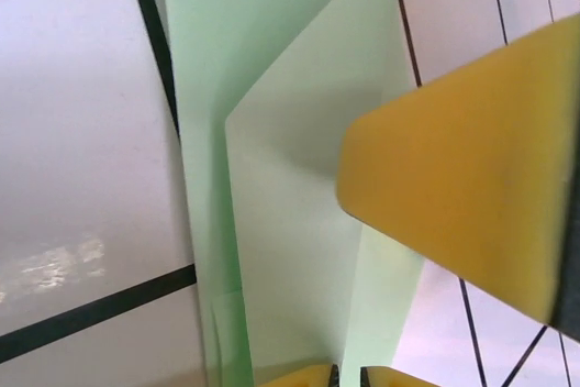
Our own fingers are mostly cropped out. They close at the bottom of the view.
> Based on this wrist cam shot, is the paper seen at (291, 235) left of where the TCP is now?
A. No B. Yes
B
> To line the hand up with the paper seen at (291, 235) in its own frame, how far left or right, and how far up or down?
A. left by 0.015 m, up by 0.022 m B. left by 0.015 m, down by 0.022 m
A
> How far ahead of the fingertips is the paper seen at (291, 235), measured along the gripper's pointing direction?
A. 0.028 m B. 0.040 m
A
